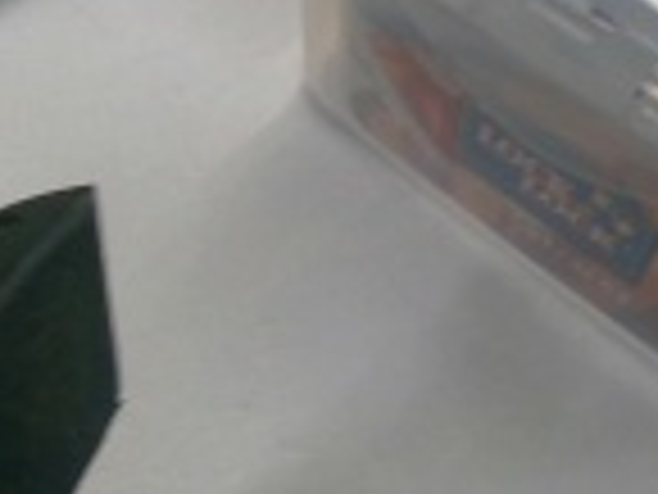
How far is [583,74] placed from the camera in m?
0.12

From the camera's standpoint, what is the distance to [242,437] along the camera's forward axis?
0.15m

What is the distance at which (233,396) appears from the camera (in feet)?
0.49

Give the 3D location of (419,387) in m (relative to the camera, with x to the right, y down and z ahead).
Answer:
(0.014, 0.022, 0.151)

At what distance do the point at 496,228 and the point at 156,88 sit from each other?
6.9 cm

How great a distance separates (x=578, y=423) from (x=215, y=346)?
0.189 ft

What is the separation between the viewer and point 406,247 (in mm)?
167

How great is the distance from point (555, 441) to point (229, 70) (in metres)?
0.09

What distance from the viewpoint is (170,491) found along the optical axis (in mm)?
141

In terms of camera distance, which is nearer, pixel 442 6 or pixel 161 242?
pixel 442 6

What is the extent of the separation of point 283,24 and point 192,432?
88mm

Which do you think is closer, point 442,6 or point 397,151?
point 442,6

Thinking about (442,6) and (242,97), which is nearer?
(442,6)

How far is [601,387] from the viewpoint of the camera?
0.15m

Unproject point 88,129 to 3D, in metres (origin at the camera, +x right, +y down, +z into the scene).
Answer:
(-0.043, -0.021, 0.179)

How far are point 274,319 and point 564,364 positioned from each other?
4.7cm

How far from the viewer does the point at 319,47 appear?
0.17m

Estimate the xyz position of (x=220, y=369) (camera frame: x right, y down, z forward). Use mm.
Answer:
(-17, 19, 152)

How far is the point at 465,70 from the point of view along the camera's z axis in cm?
14.3

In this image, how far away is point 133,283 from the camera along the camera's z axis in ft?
0.53

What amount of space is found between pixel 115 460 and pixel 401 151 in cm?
7.1
